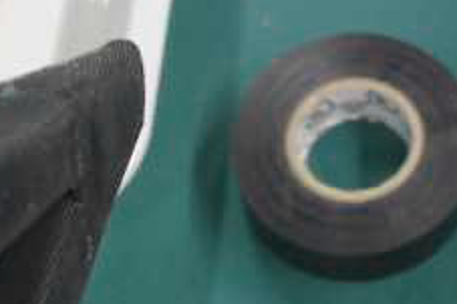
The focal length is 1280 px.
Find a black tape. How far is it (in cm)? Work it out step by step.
Position in the image: (335, 232)
Endpoints: (354, 35), (354, 276)
Apparent size = 276 - 35 = 241 px
Actual size: about 6.8 cm
Depth = focal length * actual size / apparent size = 1280 * 6.8 / 241 = 36.1 cm
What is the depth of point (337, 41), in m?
0.361
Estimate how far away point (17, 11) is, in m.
0.392
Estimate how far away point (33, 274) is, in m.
0.136
